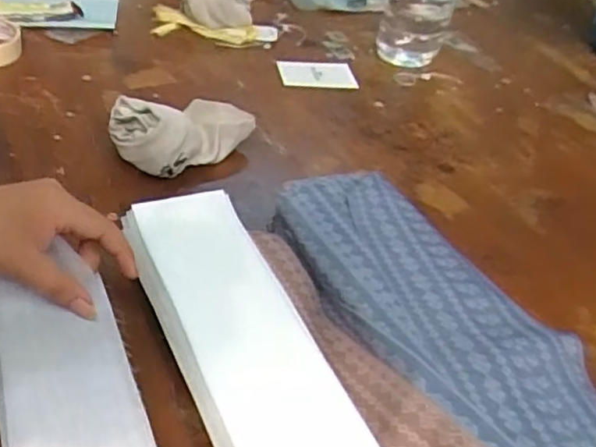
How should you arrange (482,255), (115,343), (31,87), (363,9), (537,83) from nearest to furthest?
(115,343) < (482,255) < (31,87) < (537,83) < (363,9)

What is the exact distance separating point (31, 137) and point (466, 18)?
0.661 meters

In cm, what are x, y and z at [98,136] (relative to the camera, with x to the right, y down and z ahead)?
(-19.8, -8.7, 59.8)

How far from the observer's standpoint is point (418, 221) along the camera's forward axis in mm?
488

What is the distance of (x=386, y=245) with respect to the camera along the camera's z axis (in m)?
0.462

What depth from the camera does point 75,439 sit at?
0.338 metres

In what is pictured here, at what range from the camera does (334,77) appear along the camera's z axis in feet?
2.607

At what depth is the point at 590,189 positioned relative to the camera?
68.5 cm

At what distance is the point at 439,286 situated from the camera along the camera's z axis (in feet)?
1.427

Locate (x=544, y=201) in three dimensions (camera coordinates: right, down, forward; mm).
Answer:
(222, -19, 664)

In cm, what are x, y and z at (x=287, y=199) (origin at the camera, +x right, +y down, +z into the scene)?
(-1.1, -1.8, 49.4)

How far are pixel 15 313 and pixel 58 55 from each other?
0.433m

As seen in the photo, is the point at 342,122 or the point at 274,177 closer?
the point at 274,177

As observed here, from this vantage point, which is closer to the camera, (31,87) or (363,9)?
(31,87)

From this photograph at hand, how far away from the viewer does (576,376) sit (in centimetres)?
40.0

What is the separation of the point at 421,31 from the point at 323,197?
38.7 centimetres

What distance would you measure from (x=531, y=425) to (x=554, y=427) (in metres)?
0.011

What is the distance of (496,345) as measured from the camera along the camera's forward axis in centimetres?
39.6

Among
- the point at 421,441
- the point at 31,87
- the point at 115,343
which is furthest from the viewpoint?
the point at 31,87

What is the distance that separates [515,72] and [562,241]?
12.26 inches

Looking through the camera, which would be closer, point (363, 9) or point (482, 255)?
point (482, 255)

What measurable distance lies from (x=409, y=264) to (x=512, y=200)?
0.247m

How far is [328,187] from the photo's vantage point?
50.1 cm
